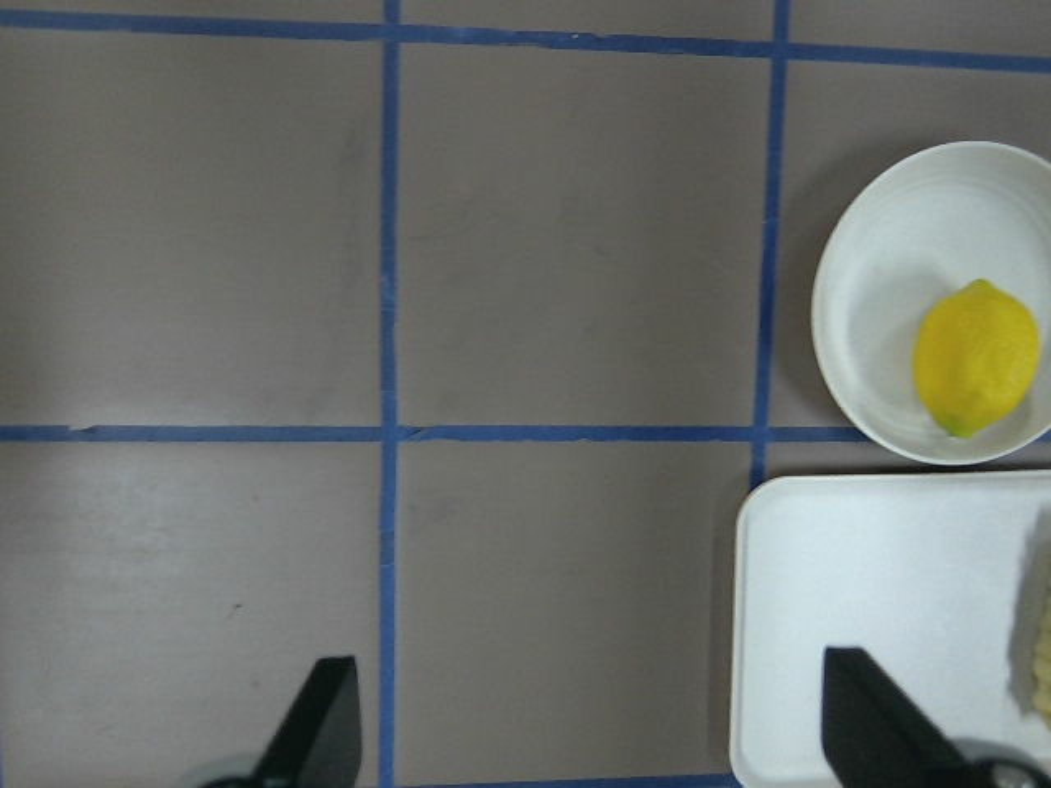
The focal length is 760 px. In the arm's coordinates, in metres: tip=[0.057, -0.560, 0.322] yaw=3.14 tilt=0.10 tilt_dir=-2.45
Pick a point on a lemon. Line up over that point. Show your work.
Lemon: pixel (976, 353)
Spot straight below the gripper: (509, 462)
Gap right in the picture ≈ 0.270 m
Gap up in the picture ≈ 0.062 m
Picture right, in the arm's axes = (cos(yaw), sin(yaw)) = (cos(3.14), sin(3.14)) = (-1.000, 0.002)
Picture up, in the arm's axes = (-sin(yaw), cos(yaw)) = (-0.002, -1.000)
Move = gap right × picture right + gap up × picture up = 0.270 × (-1.000, 0.002) + 0.062 × (-0.002, -1.000) = (-0.270, -0.061) m
Target = tip + move = (0.057, -0.560) + (-0.270, -0.061) = (-0.213, -0.621) m
Distance to move = √((-0.270)² + (-0.061)²) = 0.277 m
Already lined up (within 0.02 m)? 0.277 ≥ 0.02, so no
